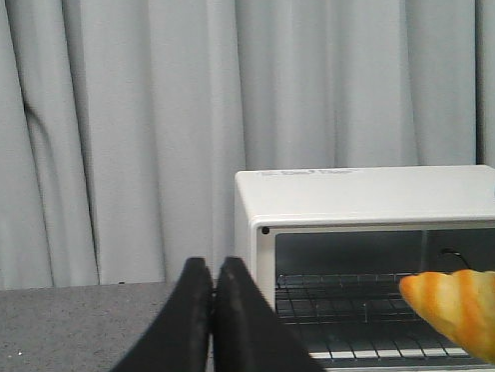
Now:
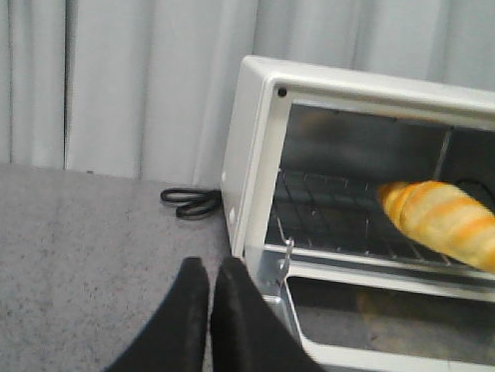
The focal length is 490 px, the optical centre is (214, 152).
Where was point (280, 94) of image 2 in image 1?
[264, 232]
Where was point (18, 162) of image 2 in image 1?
[59, 285]
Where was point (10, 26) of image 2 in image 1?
[37, 170]
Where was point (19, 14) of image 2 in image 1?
[43, 159]
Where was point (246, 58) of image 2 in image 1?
[238, 174]
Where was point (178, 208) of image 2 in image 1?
hidden
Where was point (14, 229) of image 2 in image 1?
[65, 362]
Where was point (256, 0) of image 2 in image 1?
[242, 112]
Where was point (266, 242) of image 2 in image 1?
hidden
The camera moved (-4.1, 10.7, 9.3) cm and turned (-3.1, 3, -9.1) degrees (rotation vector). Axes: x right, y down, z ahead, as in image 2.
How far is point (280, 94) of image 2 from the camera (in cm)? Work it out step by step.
Match in image 1: (264, 232)
Lens distortion: small
Without the rotation = (264, 232) rotated by (3.1, -3, 9.1) degrees = (227, 210)
Shift in y = 210 - 94 = 116 px
Pixels from centre = 210 - 152 = 58 px
Depth = (focal length * move down - pixels from centre * move ahead) / shift = (490 * 10.7 - 58 * 9.3) / 116 = (5243 - 539.4) / 116 = 4703.6 / 116 = 40.5 cm
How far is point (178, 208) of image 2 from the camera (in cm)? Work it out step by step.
Match in image 1: hidden, so can't triangulate
Estimated depth ≈ 60.3 cm
